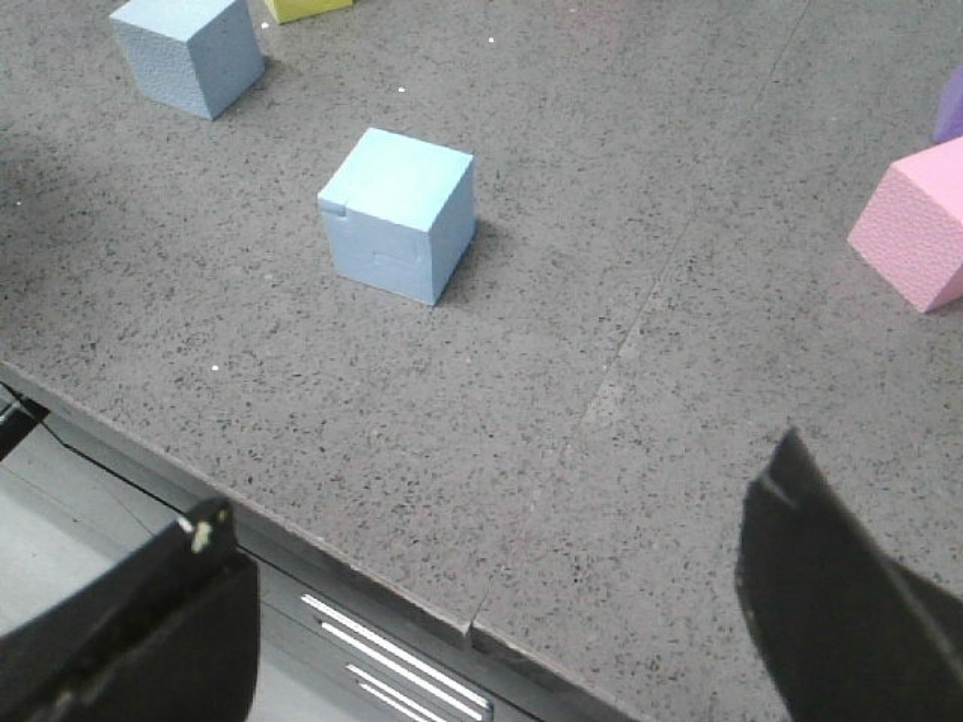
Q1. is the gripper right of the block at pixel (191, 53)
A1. Yes

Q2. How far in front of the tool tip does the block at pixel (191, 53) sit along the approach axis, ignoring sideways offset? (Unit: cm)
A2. Around 38.5 cm

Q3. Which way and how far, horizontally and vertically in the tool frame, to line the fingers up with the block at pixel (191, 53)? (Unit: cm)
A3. Left 17.8 cm / up 7.7 cm

